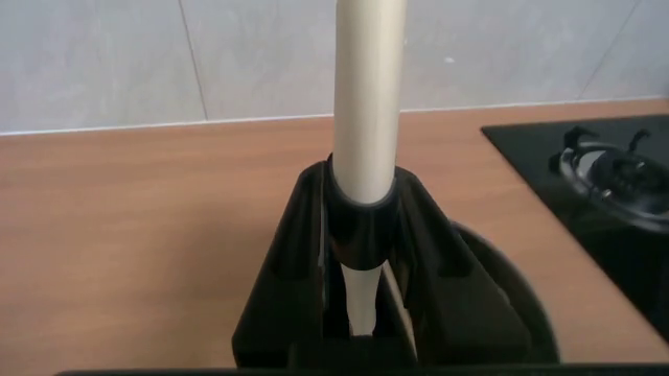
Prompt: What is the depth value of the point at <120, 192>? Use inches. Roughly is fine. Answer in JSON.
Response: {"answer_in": 18}

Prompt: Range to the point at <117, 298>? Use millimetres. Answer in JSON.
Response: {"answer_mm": 354}

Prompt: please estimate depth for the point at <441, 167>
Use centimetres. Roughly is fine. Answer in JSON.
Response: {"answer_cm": 59}

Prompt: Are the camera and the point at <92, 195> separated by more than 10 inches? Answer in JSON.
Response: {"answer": true}

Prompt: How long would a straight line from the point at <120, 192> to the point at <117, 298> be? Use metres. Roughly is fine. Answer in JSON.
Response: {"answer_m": 0.17}

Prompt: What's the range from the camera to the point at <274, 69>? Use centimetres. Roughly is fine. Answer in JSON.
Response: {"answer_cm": 62}

